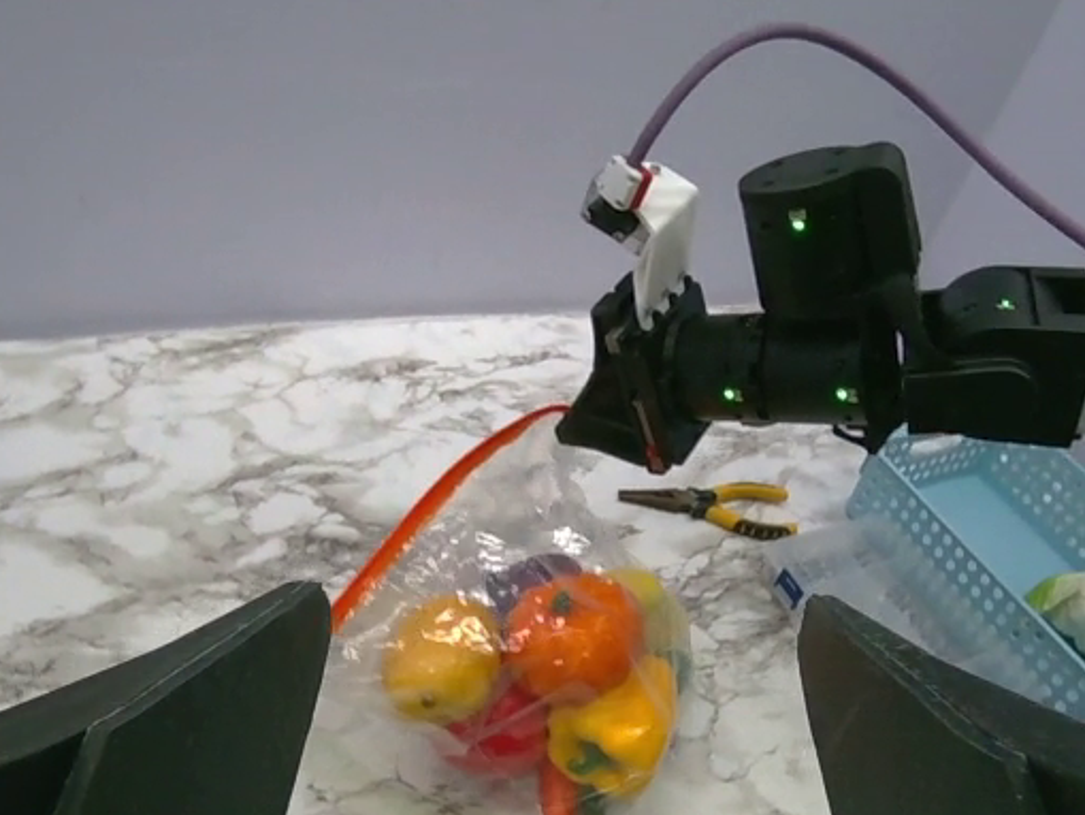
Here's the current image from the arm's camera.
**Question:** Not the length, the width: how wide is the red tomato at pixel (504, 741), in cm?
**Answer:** 5.3 centimeters

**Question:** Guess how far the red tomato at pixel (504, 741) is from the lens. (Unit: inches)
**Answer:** 18.9 inches

